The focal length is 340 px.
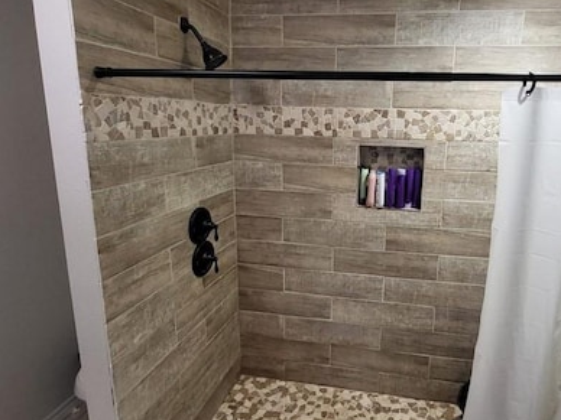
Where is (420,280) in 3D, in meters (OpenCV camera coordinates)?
(0.74, 0.36, 1.67)

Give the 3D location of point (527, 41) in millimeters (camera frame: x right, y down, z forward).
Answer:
(1110, -762, 1275)

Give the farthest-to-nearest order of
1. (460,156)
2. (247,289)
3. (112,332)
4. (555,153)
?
(247,289) → (460,156) → (112,332) → (555,153)

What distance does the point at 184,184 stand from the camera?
149 cm

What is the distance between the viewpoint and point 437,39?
140cm

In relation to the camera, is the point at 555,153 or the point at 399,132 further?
the point at 399,132

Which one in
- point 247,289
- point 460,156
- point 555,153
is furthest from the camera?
point 247,289

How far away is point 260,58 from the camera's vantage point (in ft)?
5.60

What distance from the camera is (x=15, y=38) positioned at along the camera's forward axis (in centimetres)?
165

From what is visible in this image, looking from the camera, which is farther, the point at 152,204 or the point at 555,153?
the point at 152,204

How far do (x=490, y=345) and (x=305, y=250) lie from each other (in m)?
1.00

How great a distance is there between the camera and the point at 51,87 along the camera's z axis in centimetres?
105

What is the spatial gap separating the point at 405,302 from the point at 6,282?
1.84 meters

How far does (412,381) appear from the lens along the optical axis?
1.82 m

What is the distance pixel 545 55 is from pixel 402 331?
153 centimetres

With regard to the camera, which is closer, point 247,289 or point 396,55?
point 396,55

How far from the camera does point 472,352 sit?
167 cm

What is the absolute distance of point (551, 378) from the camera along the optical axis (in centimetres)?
103

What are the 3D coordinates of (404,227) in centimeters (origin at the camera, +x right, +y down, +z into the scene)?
(64, 9, 164)

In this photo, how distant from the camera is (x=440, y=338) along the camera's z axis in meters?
1.71

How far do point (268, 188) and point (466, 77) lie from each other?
1.19 m

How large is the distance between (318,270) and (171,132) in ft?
3.29

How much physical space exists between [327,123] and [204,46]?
643 mm
